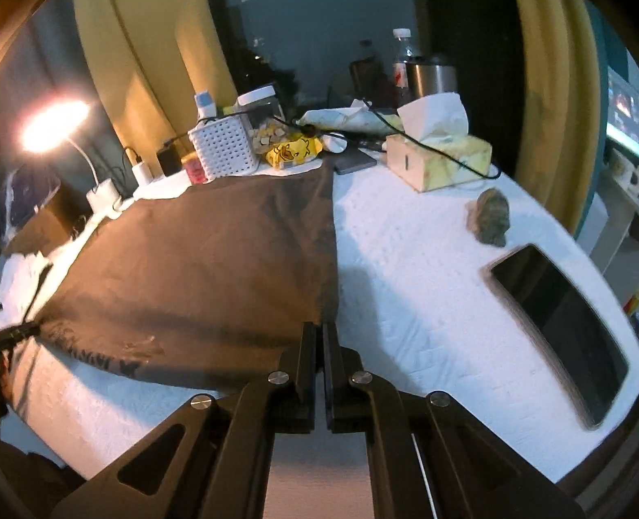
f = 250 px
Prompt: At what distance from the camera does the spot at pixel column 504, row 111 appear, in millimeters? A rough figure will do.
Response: 447

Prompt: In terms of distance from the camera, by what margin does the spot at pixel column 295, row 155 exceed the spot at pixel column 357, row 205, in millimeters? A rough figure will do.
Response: 101

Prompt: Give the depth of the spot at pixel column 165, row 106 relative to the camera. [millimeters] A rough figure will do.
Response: 391

